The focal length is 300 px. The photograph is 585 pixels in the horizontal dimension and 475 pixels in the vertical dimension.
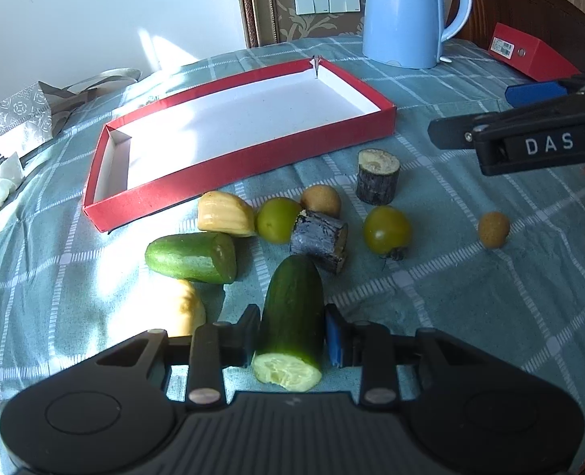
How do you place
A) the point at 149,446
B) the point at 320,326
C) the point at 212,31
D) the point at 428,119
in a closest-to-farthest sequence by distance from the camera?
the point at 149,446 < the point at 320,326 < the point at 428,119 < the point at 212,31

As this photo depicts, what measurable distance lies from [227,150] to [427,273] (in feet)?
0.73

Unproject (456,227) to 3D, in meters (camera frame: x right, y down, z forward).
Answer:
(0.133, -0.008, 0.218)

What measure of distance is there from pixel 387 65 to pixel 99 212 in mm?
496

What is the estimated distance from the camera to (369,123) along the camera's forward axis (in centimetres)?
27.1

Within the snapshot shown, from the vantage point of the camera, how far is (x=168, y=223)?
0.24 metres

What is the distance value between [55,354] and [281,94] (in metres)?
0.39

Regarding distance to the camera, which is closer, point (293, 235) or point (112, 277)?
point (293, 235)

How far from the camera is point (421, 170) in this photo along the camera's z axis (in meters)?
0.26

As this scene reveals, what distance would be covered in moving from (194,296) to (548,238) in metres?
0.30

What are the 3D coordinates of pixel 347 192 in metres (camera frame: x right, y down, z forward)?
(0.046, -0.038, 0.249)

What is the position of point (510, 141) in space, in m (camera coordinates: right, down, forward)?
(0.083, -0.036, 0.088)

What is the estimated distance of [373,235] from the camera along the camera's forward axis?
19.3 cm

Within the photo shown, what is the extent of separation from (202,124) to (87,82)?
1.286 ft

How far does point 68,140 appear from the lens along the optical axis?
0.39 meters

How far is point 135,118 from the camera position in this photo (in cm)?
34.1

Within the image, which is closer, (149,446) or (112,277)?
(149,446)

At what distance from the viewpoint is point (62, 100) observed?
17.23 inches

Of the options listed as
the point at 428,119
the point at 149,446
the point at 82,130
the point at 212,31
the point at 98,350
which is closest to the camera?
the point at 149,446

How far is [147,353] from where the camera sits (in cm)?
7.6

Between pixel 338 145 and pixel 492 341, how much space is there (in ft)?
0.71

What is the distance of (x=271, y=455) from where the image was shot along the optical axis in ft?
0.14

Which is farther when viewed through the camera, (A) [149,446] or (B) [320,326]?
(B) [320,326]
